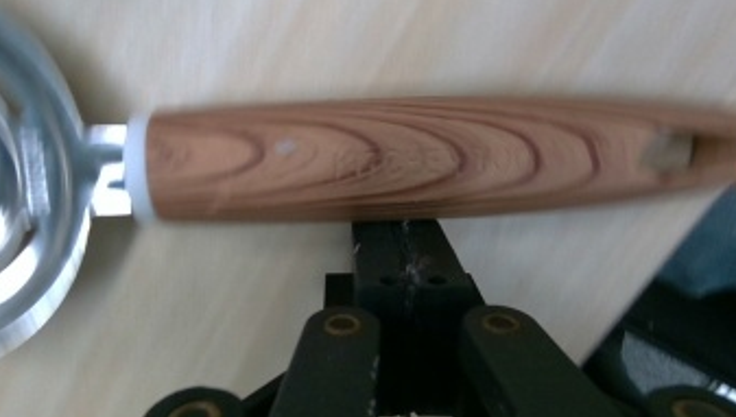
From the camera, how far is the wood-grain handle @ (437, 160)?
Somewhere near 11.9 cm.
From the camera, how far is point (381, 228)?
Somewhere near 12.7 cm.
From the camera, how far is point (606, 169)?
Somewhere near 13.4 cm.
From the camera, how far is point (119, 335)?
Somewhere near 16.2 cm.
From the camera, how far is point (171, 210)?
Somewhere near 13.3 cm.
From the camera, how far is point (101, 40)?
Somewhere near 14.0 cm.
